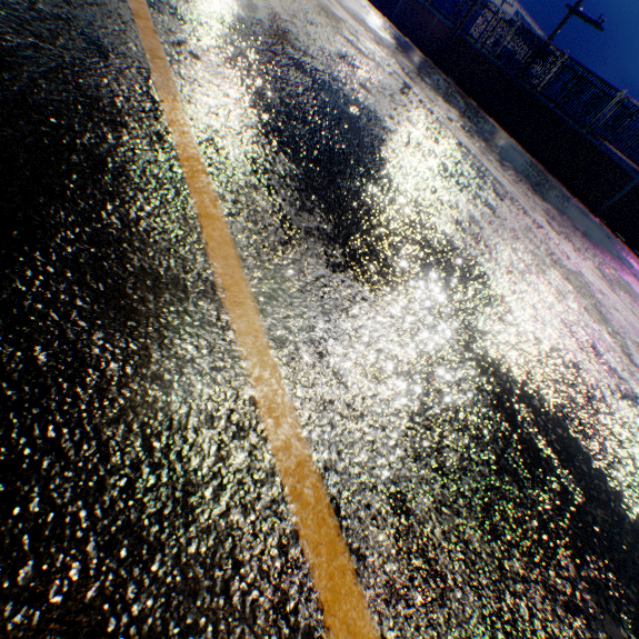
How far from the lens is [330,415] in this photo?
1.29 metres

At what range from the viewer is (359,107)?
433 centimetres

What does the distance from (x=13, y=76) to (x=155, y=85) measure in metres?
0.74

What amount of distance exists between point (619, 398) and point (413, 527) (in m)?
2.65

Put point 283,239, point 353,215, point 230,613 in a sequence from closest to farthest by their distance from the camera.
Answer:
point 230,613 → point 283,239 → point 353,215

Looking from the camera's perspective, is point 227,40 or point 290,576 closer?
point 290,576

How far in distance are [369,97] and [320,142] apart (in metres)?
2.67

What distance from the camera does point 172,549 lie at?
0.83 meters

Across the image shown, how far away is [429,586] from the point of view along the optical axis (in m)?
1.06

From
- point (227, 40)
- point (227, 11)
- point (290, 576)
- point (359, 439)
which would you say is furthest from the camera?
point (227, 11)

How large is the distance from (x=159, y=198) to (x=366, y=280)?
1078 mm

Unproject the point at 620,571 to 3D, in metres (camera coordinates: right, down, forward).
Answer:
(1.35, 1.13, 1.52)

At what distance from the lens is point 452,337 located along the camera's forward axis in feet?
6.78

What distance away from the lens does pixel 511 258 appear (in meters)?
3.66

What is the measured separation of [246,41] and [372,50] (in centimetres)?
595

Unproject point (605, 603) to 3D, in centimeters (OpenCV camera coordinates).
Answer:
(115, 114, 136)

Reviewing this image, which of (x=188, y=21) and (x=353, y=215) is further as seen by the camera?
(x=188, y=21)

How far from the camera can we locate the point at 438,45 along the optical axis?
1543 centimetres

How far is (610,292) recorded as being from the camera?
514 centimetres

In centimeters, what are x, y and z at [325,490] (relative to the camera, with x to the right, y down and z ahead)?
(2, 54, 109)

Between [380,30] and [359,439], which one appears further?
[380,30]

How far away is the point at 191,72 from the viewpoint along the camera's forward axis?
8.31 feet

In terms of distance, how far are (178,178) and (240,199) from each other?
301mm
